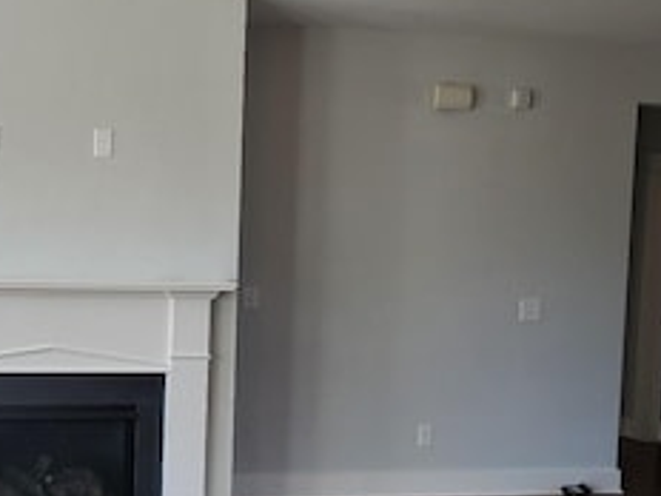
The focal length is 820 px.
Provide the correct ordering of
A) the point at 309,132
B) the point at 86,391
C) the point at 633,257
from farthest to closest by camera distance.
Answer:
the point at 633,257
the point at 309,132
the point at 86,391

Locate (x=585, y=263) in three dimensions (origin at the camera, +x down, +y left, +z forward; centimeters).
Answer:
(8, -132, 490)

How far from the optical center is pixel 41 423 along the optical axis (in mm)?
3293

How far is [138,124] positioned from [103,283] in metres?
0.70

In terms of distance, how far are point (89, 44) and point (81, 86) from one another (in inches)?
7.2

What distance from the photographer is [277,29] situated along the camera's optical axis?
13.8 feet

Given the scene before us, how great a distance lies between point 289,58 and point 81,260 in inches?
62.5

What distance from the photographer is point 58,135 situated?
327cm

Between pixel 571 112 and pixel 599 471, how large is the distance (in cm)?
198

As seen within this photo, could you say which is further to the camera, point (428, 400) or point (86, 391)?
point (428, 400)

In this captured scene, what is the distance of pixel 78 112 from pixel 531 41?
2539 millimetres

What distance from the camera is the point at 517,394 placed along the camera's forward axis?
480cm

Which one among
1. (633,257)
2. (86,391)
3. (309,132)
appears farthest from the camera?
(633,257)

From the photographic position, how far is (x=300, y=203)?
4295 millimetres

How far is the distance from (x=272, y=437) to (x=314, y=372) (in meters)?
0.41

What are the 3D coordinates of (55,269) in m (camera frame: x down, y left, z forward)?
(0.09, 1.17, 3.30)

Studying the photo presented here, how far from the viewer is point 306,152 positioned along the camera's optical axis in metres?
4.29

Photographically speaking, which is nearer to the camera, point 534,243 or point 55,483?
point 55,483

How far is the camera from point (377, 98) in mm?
4420

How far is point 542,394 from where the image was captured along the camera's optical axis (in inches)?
191

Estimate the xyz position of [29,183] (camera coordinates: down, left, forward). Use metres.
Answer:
(-0.27, 1.26, 3.24)

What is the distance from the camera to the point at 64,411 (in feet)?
10.8
